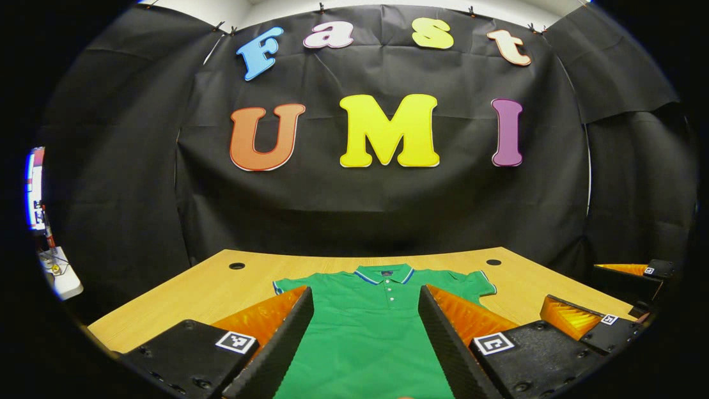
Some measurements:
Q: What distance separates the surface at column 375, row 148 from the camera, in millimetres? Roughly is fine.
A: Maybe 654 millimeters.
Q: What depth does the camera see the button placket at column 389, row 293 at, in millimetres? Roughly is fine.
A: Roughly 427 millimeters.
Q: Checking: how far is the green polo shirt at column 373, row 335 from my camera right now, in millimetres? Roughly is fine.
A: I'd estimate 294 millimeters.
